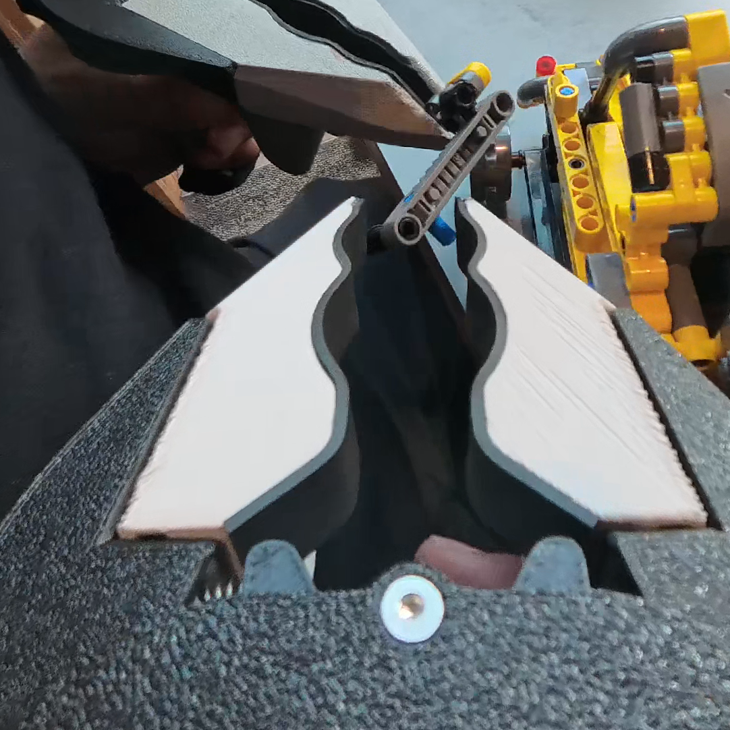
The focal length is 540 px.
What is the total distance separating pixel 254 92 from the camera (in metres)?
0.148

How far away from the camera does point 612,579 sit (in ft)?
0.216

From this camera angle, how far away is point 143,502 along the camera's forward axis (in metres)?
0.072

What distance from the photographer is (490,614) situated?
56mm

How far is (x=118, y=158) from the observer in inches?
8.99

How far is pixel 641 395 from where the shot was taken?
79mm

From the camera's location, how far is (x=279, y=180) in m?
1.197

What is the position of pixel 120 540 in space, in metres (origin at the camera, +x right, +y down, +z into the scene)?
(-0.027, 0.018, 0.069)

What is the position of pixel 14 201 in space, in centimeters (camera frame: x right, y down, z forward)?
(-9.0, -4.5, 14.4)

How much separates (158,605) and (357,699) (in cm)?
2.3

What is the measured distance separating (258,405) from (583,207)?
11.4 centimetres

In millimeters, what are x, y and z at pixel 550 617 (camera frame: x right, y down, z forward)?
(18, 23, 55)

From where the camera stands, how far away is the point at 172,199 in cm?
114.0

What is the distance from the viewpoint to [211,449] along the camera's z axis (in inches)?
3.03

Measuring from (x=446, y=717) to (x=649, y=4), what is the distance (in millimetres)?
318
